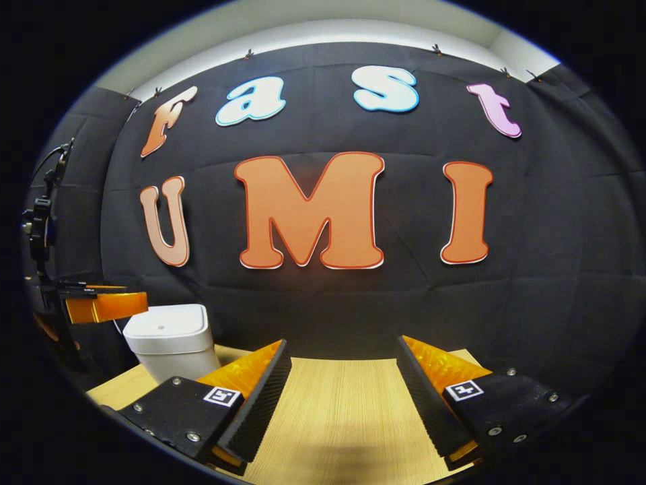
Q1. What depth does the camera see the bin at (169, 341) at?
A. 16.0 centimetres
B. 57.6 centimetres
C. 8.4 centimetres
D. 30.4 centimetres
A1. D

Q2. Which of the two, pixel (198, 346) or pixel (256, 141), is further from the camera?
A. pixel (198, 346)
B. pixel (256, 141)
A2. B

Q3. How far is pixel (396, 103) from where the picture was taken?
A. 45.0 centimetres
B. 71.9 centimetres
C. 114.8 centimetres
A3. A

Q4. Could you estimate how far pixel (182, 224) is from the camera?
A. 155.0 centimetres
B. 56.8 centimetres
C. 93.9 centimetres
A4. B

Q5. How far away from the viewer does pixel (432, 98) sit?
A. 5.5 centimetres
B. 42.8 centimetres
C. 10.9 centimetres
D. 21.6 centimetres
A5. B

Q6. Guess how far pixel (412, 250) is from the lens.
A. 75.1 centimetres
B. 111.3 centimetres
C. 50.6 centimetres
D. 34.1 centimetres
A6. C

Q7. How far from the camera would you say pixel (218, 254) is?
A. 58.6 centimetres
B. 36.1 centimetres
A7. A

